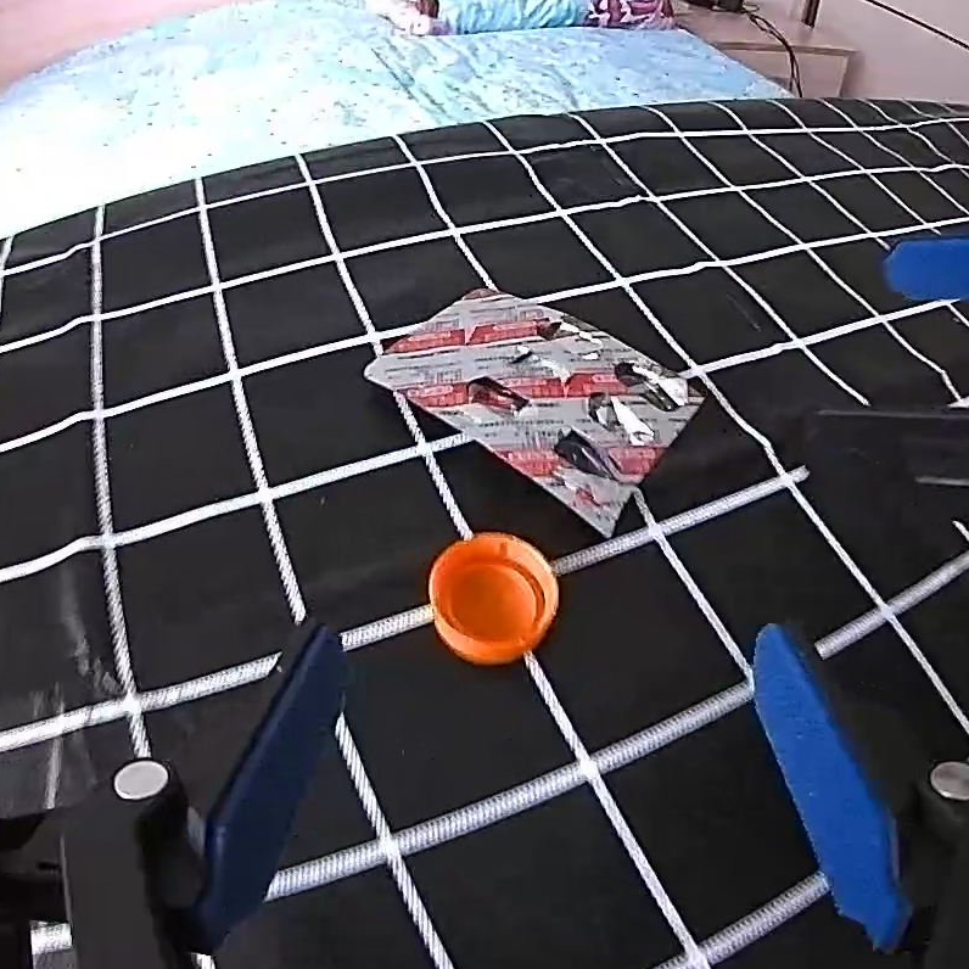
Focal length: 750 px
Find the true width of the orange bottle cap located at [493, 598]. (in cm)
3 cm

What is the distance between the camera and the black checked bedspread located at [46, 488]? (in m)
0.18 m

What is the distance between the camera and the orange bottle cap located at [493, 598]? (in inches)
7 in

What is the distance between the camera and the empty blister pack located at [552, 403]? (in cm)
21 cm

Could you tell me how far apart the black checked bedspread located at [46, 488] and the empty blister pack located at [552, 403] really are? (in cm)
15 cm

